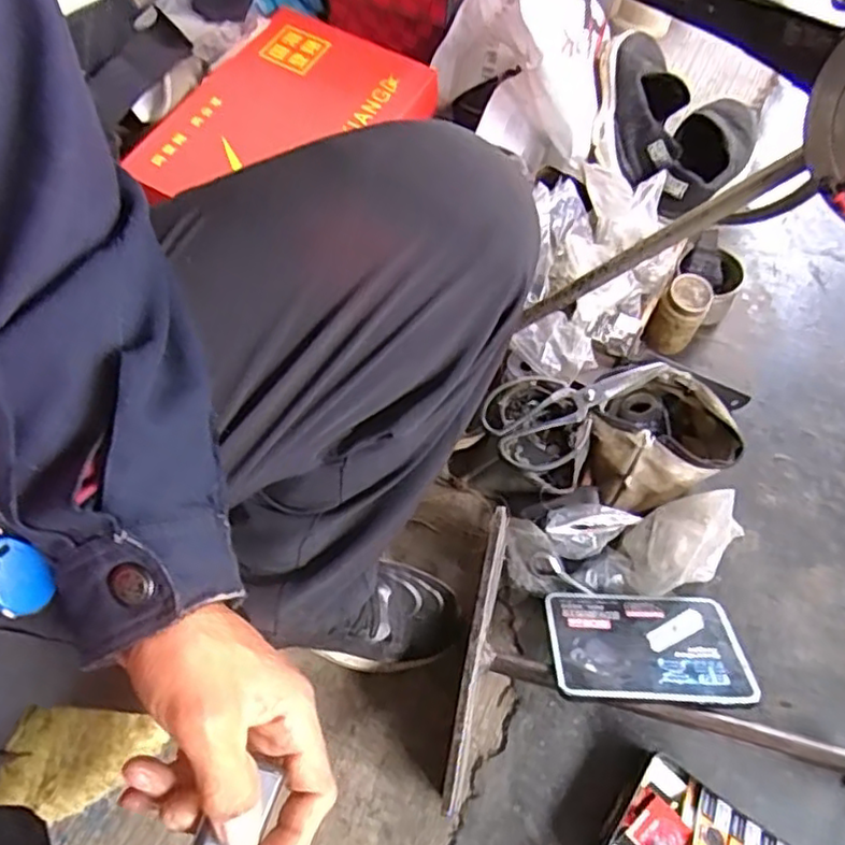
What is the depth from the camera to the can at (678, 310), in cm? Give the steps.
Edges: (699, 276), (659, 354)
Physical size parallel to the image plane ~ 9.8 cm
Apparent size = sqrt((699 - 659)**2 + (354 - 276)**2) = 88 px
Focal length ~ 710 px
Distance from the camera = focal length * physical size / apparent size = 710 * 9.8 / 88 = 79.1 cm
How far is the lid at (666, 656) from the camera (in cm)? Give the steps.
Edges: (549, 647), (745, 654)
Physical size parallel to the image plane ~ 17.6 cm
Apparent size = sqrt((745 - 549)**2 + (654 - 647)**2) = 196 px
Distance from the camera = focal length * physical size / apparent size = 710 * 17.6 / 196 = 63.8 cm
